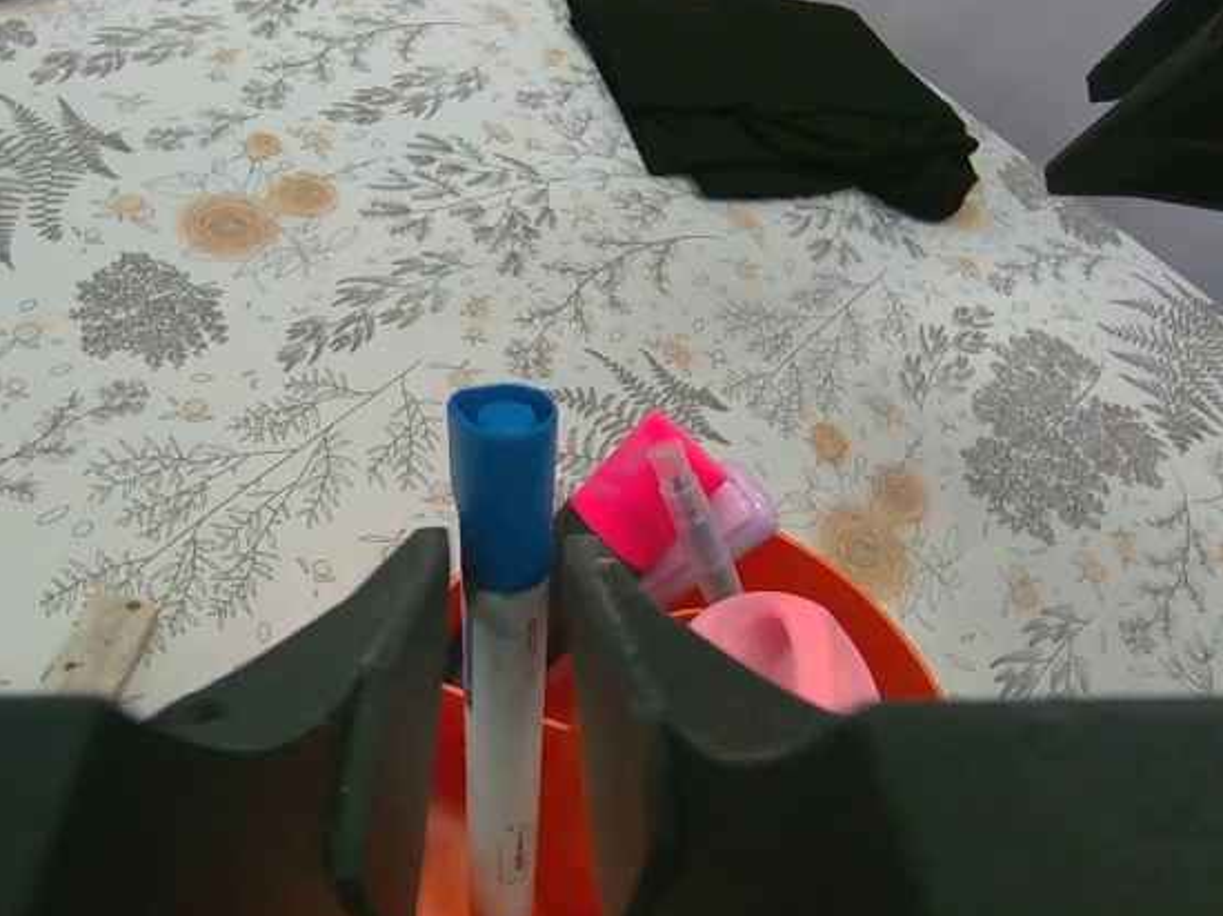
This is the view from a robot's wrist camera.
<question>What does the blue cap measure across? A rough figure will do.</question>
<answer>15 millimeters</answer>
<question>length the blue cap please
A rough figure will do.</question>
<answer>33 millimeters</answer>
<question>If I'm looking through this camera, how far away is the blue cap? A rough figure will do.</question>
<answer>132 millimeters</answer>
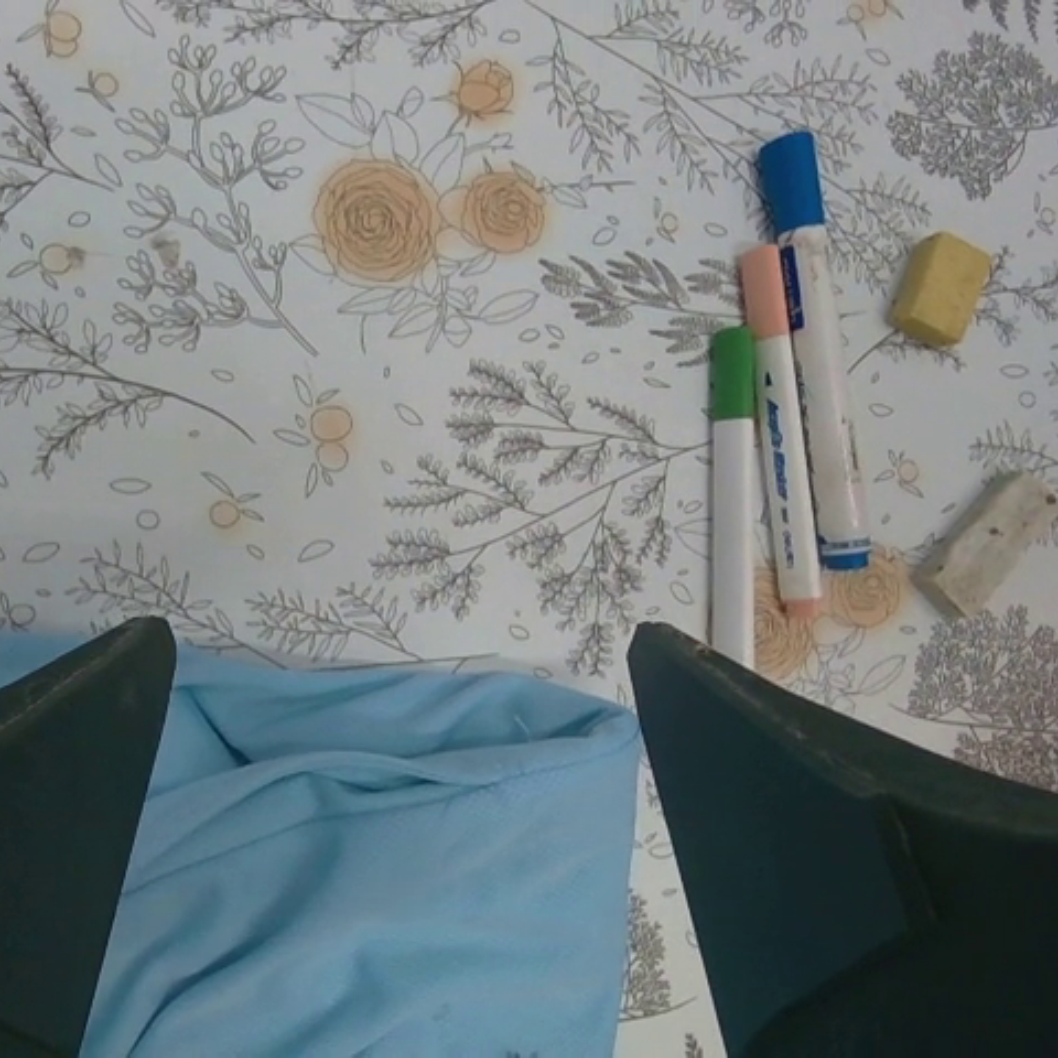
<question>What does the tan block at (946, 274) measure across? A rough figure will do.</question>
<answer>25 millimeters</answer>
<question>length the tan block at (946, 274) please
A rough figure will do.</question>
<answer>35 millimeters</answer>
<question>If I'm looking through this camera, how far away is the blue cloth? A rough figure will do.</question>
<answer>233 millimeters</answer>
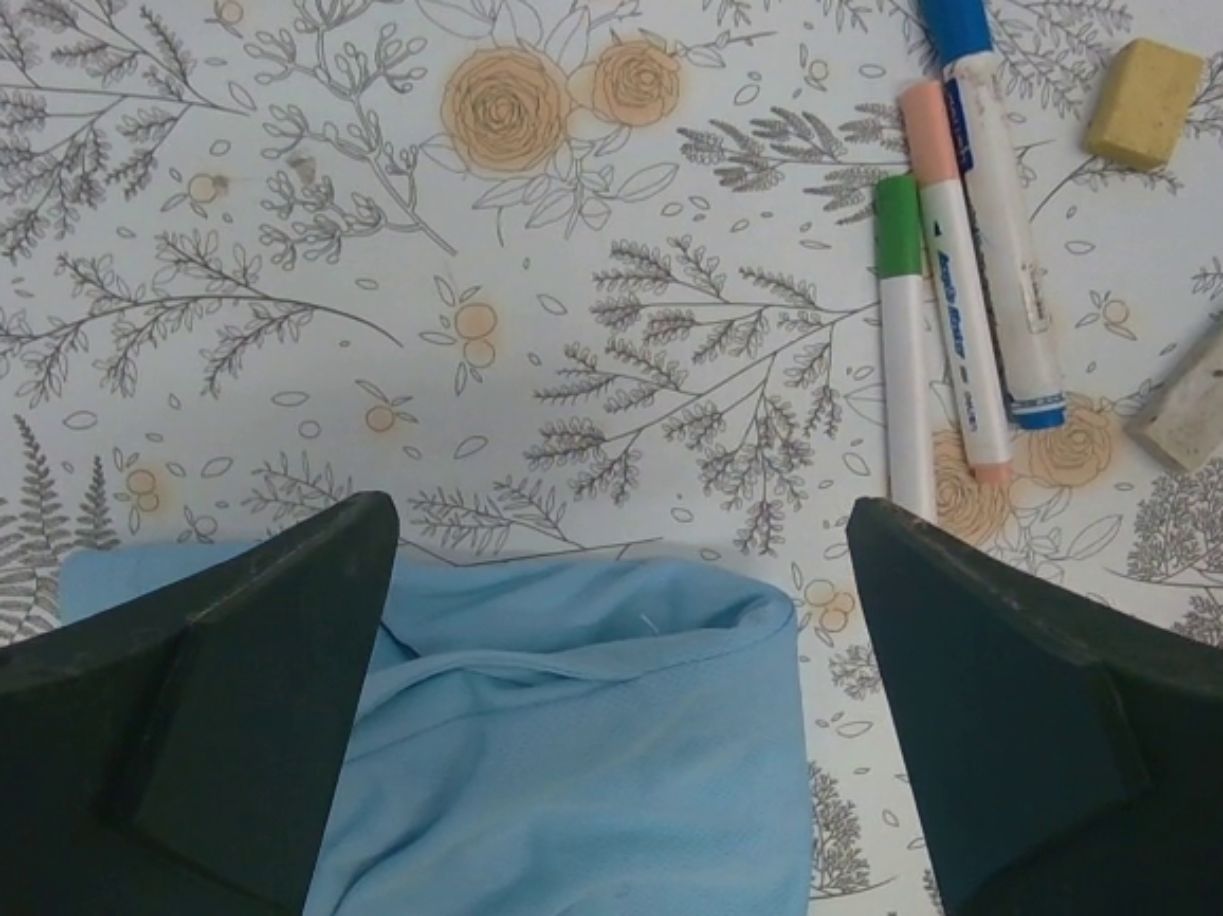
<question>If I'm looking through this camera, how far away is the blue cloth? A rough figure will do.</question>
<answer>226 millimeters</answer>
